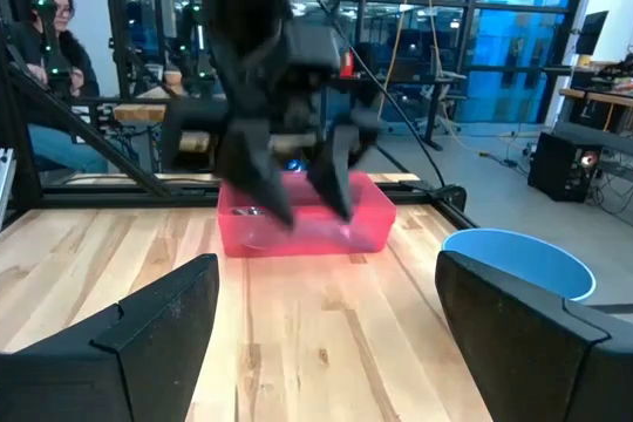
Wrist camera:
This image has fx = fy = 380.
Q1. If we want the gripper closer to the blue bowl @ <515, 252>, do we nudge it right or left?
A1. Right.

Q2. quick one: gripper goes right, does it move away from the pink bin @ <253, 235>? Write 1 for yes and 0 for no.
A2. 1

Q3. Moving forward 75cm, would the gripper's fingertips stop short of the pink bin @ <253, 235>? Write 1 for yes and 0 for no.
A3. 0

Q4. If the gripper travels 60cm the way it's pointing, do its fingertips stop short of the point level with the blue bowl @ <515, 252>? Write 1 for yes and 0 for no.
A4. 0

